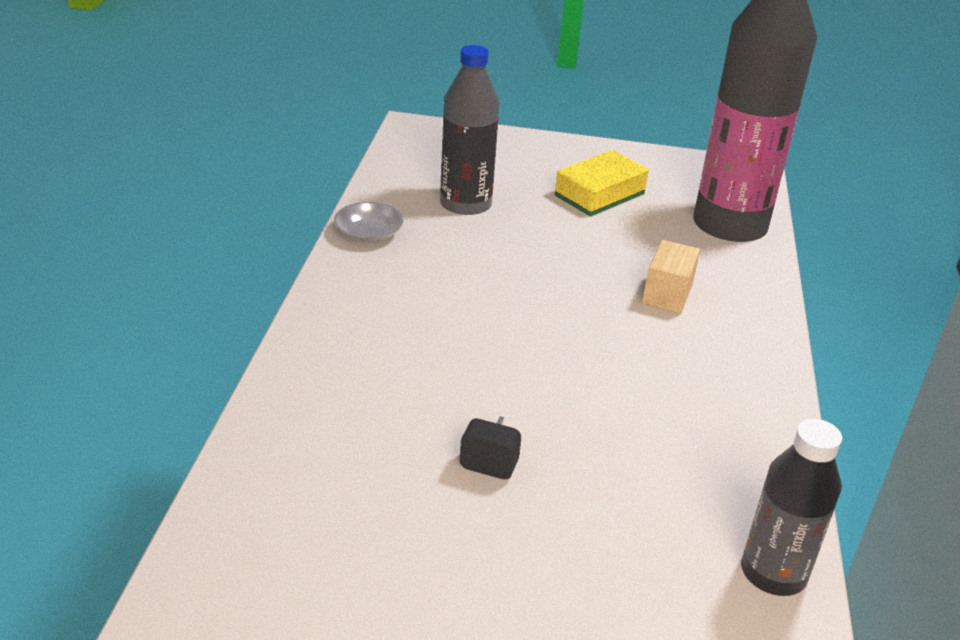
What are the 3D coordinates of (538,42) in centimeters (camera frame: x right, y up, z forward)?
(20.9, 98.9, 379.6)

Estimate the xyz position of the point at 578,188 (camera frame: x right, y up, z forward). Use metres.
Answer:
(0.114, 0.153, 1.237)

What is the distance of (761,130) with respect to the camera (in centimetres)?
113.2

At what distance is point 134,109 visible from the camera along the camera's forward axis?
3180 millimetres

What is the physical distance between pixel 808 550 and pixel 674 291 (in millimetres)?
365

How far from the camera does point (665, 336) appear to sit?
1.059 meters

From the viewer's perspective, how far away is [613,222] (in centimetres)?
123.3

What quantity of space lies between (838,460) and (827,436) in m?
1.464

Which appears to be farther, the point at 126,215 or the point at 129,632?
the point at 126,215

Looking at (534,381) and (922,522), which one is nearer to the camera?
(534,381)

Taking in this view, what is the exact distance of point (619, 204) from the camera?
1.266 metres

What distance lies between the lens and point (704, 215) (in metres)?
1.219

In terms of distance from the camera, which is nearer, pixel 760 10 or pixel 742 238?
pixel 760 10

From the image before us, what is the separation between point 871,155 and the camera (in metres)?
3.218

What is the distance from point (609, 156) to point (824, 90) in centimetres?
258.1

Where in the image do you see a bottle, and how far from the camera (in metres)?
[469, 136], 1.168 metres

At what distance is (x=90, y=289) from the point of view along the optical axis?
2.429 metres

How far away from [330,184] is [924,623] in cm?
193.5

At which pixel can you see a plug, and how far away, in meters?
(490,448), 0.867 meters
